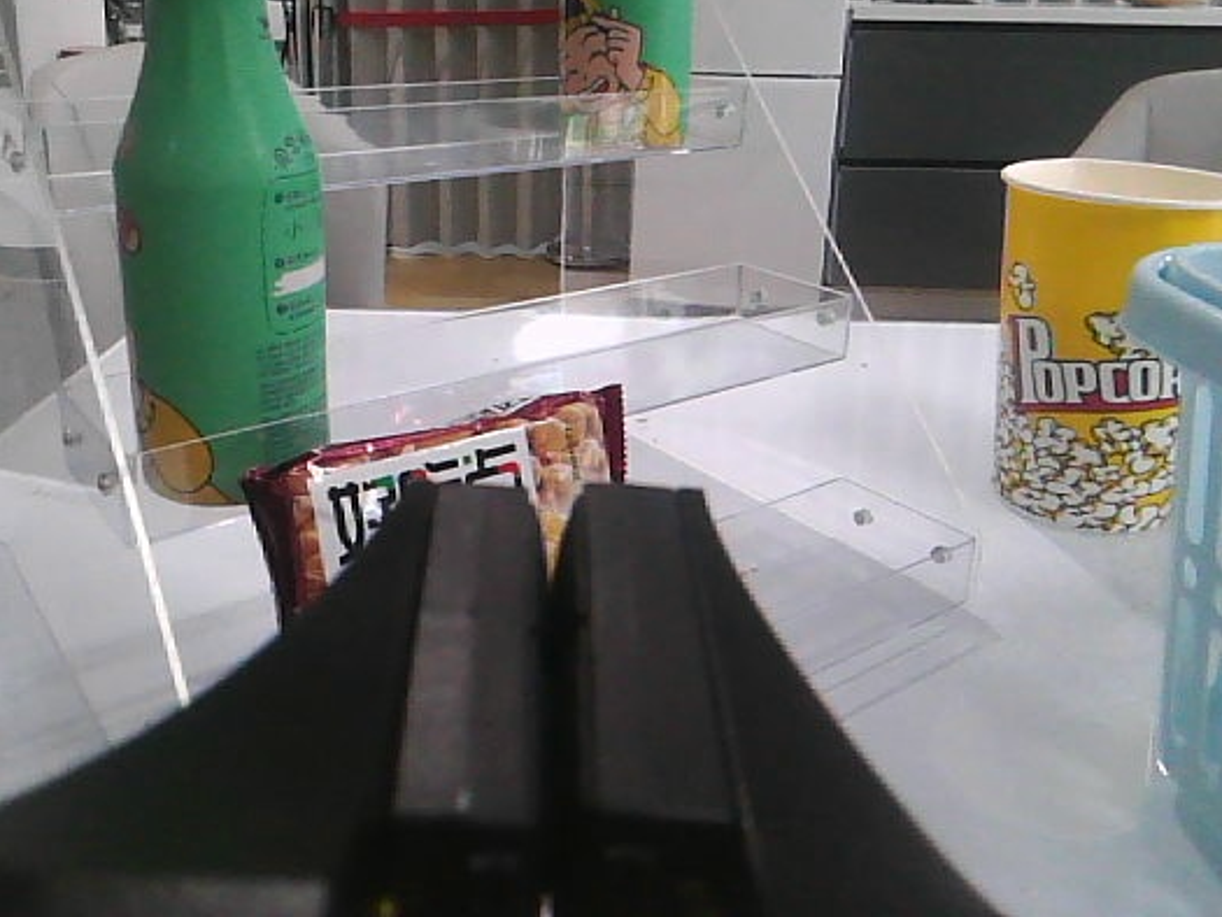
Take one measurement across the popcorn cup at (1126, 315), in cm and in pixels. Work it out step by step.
Physical span ≈ 19.7 cm
Edges: (1112, 532), (1137, 163)
Span in the image = √((1137 − 1112)² + (532 − 163)²) = 370 px
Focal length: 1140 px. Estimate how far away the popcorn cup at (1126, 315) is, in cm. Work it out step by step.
Distance from the camera = focal length × physical span / span in the image = 1140 × 19.7 / 370 = 60.7 cm
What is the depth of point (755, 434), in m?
0.715
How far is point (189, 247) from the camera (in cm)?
35.7
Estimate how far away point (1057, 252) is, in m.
0.559
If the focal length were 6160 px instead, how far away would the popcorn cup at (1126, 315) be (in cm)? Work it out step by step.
Distance from the camera = focal length × physical span / span in the image = 6160 × 19.7 / 370 = 328.0 cm
